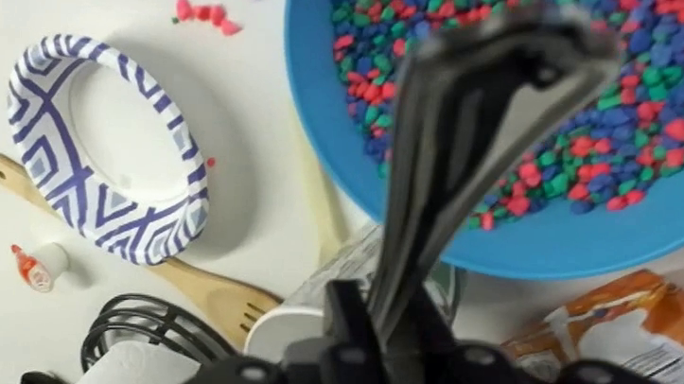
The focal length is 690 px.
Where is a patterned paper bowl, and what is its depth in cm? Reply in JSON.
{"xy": [143, 231], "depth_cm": 46.4}
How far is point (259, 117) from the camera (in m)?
0.392
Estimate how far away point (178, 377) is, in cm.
49.8
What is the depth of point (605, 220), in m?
0.276
